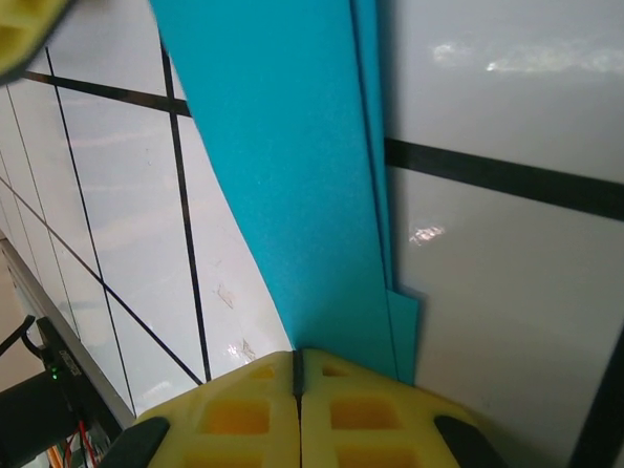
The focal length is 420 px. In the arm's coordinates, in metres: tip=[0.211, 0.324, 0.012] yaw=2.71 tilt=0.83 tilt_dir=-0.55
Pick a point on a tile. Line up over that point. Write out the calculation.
Tile: pixel (520, 278)
Where the gripper would land: (310, 366)
Error right in the picture ≈ 0.039 m
Error up in the picture ≈ 0.039 m
Picture right, in the arm's axes = (cos(yaw), sin(yaw)) = (cos(2.71), sin(2.71)) = (-0.908, 0.418)
Picture up, in the arm's axes = (-sin(yaw), cos(yaw)) = (-0.418, -0.908)
Move = error right × picture right + error up × picture up = 0.039 × (-0.908, 0.418) + 0.039 × (-0.418, -0.908) = (-0.052, -0.019) m
Goal = tip + move = (0.211, 0.324) + (-0.052, -0.019) = (0.159, 0.305) m
Distance to move = √((-0.052)² + (-0.019)²) = 0.055 m
Lined up already (within 0.02 m)? 0.055 ≥ 0.02, so no
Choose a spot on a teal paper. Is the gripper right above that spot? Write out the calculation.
Teal paper: pixel (260, 38)
Where the gripper would land: (310, 366)
Error right in the picture ≈ -0.006 m
Error up in the picture ≈ 0.070 m
Picture right, in the arm's axes = (cos(yaw), sin(yaw)) = (cos(2.71), sin(2.71)) = (-0.908, 0.418)
Picture up, in the arm's axes = (-sin(yaw), cos(yaw)) = (-0.418, -0.908)
Move = error right × picture right + error up × picture up = -0.006 × (-0.908, 0.418) + 0.070 × (-0.418, -0.908) = (-0.024, -0.066) m
Goal = tip + move = (0.211, 0.324) + (-0.024, -0.066) = (0.187, 0.258) m
Distance to move = √((-0.024)² + (-0.066)²) = 0.070 m
Lined up (within 0.02 m)? 0.070 ≥ 0.02, so no
